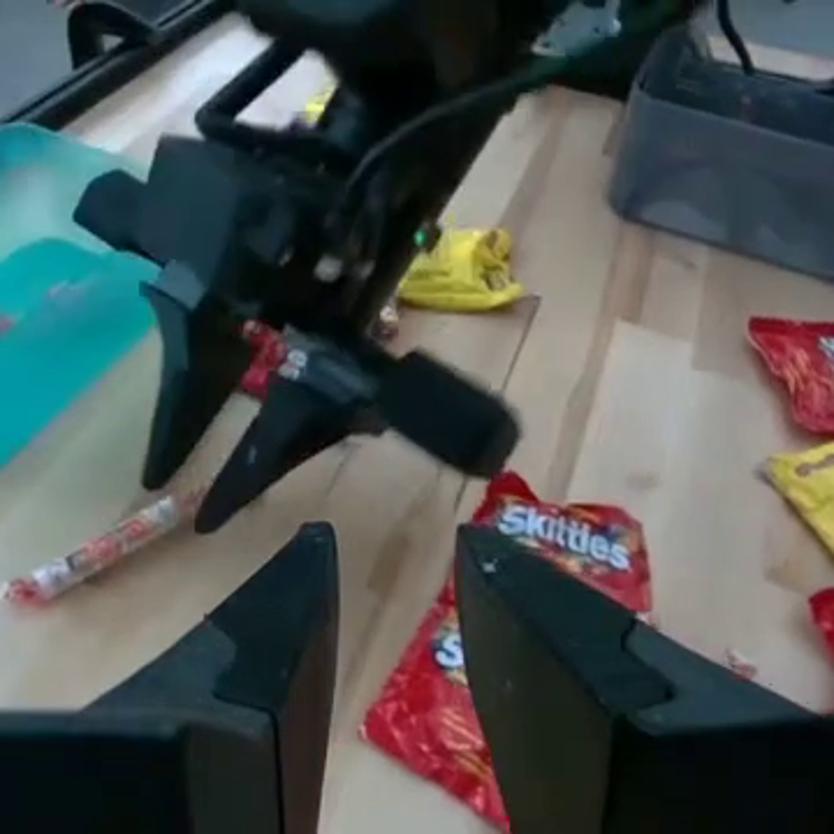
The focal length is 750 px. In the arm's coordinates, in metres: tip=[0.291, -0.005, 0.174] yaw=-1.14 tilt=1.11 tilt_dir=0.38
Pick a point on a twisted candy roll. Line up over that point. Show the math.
Twisted candy roll: at (98, 552)
Going straight down, the gripper lands: below the image
Offset right in the image ≈ -0.090 m
Offset up in the image ≈ 0.110 m
Image right, in the arm's axes = (cos(yaw), sin(yaw)) = (cos(-1.14), sin(-1.14)) = (0.418, -0.909)
Image up, in the arm's axes = (-sin(yaw), cos(yaw)) = (0.909, 0.418)
Move = offset right × image right + offset up × image up = -0.090 × (0.418, -0.909) + 0.110 × (0.909, 0.418) = (0.062, 0.128) m
Goal = tip + move = (0.291, -0.005) + (0.062, 0.128) = (0.353, 0.123) m
Length of the move = √(0.062² + 0.128²) = 0.142 m
Lined up before the move (within 0.02 m)? 0.142 ≥ 0.02, so no
